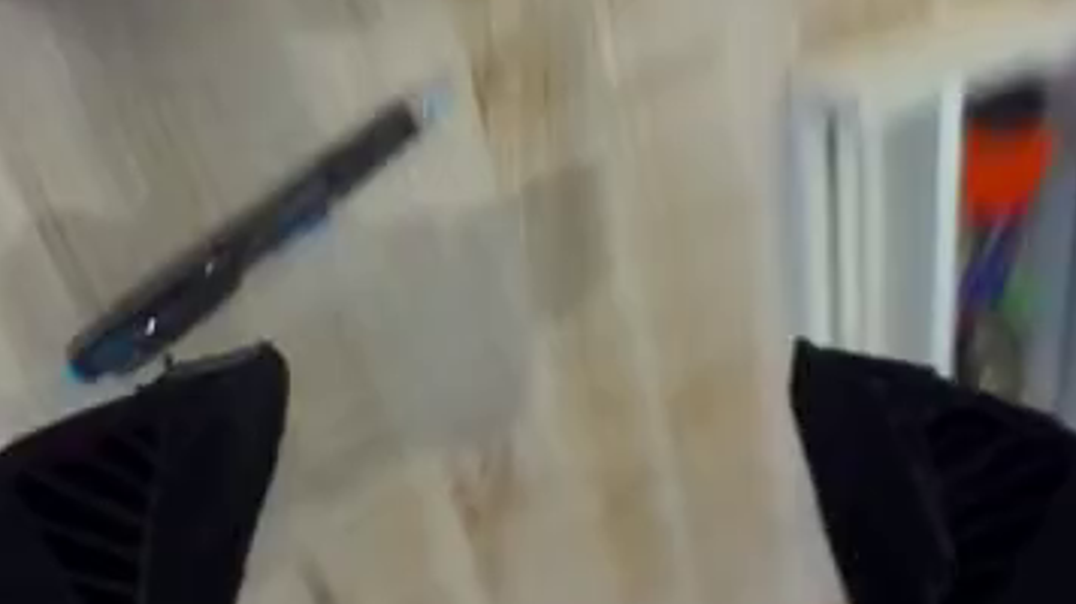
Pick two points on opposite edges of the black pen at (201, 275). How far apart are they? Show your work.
Real size ≈ 14.0 cm
Edges: (74, 383), (425, 87)
Size in pixels = √((425 − 74)² + (383 − 87)²) = 459 px
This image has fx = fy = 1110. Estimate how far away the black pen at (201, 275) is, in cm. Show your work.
Distance from the camera = focal length × real size ÷ size in pixels = 1110 × 14.0 ÷ 459 = 33.9 cm
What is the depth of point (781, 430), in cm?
47.1
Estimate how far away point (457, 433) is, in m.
0.405
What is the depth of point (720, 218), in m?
0.415
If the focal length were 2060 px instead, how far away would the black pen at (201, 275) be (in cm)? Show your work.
Distance from the camera = focal length × real size ÷ size in pixels = 2060 × 14.0 ÷ 459 = 62.8 cm
